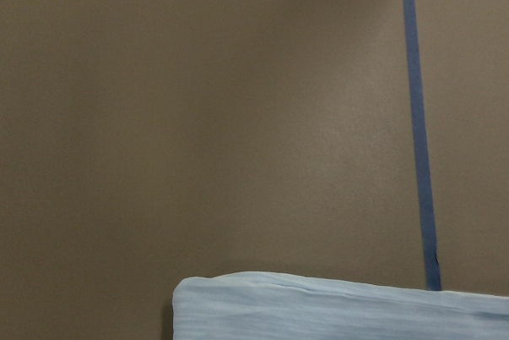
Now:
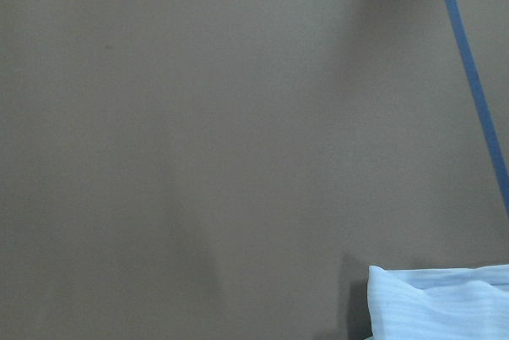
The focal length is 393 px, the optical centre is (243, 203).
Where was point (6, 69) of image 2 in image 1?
out of view
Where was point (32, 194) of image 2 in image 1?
out of view
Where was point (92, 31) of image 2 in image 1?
out of view
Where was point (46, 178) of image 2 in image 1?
out of view
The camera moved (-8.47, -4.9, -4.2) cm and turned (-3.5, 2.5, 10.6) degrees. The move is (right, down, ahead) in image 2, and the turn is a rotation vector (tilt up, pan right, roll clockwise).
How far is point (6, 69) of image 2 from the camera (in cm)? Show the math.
Same point in image 1: out of view, so can't triangulate
Estimated depth ≈ 27.6 cm
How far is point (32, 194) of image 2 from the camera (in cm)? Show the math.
Same point in image 1: out of view, so can't triangulate
Estimated depth ≈ 25.7 cm
